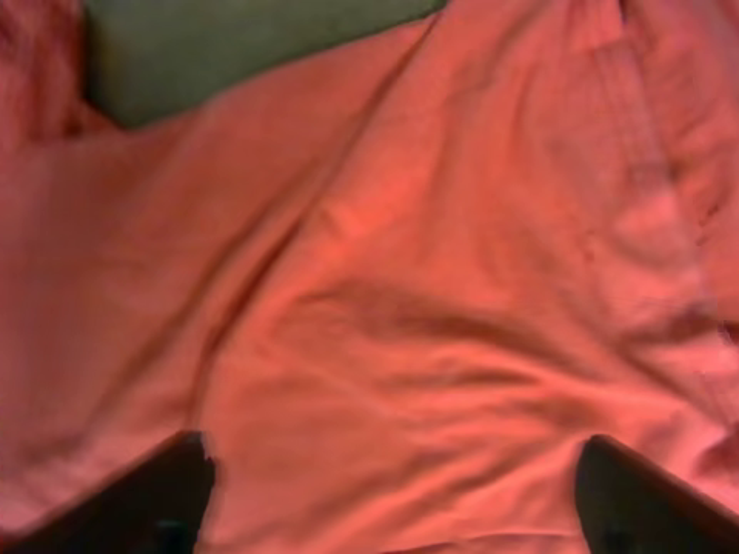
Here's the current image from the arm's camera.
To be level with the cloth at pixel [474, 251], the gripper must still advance 160 mm.
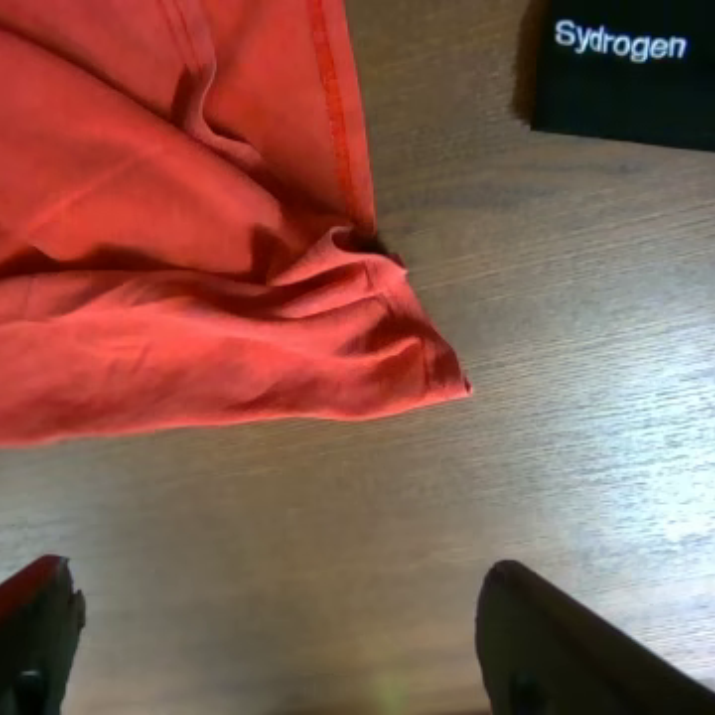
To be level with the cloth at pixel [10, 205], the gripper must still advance 224 mm.
